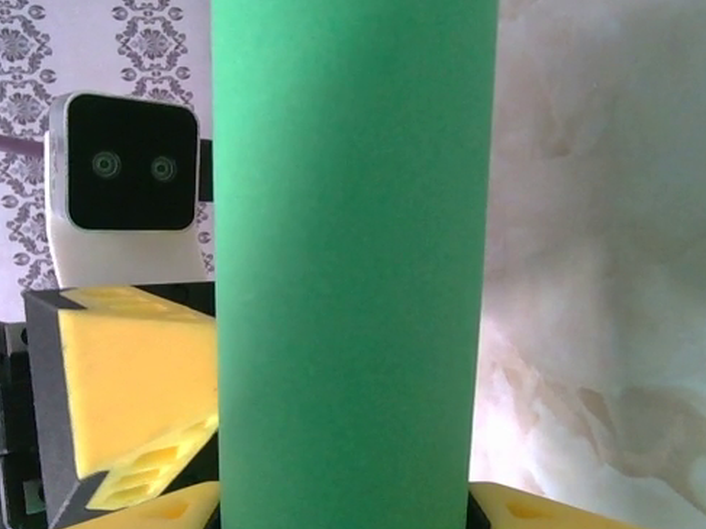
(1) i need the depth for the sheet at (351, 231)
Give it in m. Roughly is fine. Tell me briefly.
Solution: Roughly 0.06 metres.
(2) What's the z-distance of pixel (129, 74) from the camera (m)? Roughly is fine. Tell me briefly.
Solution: It's roughly 0.59 metres from the lens.
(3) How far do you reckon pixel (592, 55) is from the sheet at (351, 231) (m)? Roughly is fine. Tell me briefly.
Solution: 0.11 metres
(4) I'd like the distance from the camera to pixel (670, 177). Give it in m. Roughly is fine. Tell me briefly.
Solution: The camera is 0.13 metres from pixel (670, 177).
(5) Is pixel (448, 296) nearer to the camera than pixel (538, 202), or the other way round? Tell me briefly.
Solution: Pretty sure it's pixel (448, 296).
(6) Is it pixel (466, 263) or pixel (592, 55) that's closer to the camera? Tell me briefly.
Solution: Pixel (466, 263) is nearer.
